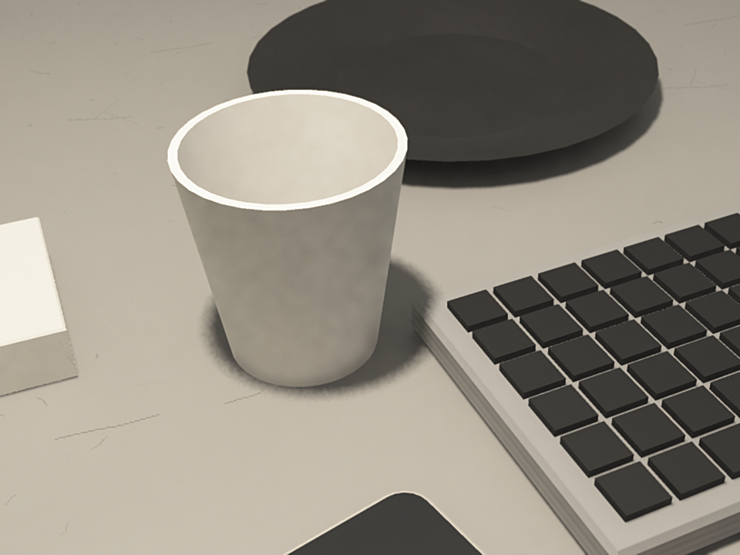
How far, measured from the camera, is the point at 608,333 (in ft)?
1.225

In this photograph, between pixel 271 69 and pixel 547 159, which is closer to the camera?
pixel 547 159

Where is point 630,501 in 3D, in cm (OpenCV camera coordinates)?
(7.5, 6.5, 31.2)

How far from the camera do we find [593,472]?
0.323 metres

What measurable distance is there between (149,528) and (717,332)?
7.97 inches

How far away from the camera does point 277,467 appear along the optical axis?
35.0 centimetres

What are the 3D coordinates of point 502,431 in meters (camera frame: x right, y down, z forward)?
(0.043, 0.050, 0.351)

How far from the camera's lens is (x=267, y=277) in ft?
1.127

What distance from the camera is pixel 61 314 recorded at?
1.253ft

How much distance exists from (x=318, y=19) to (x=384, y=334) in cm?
26.0

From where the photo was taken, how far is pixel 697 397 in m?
0.346

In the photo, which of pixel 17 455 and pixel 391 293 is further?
pixel 391 293

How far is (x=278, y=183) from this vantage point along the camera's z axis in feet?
1.306

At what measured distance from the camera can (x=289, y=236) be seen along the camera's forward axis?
0.330 m

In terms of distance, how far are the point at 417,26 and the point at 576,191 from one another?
179mm

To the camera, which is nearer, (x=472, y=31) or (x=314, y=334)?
(x=314, y=334)

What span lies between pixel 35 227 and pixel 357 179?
13.4cm

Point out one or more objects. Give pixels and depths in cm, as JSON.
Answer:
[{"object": "plate", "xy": [467, 69], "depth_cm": 57.0}]
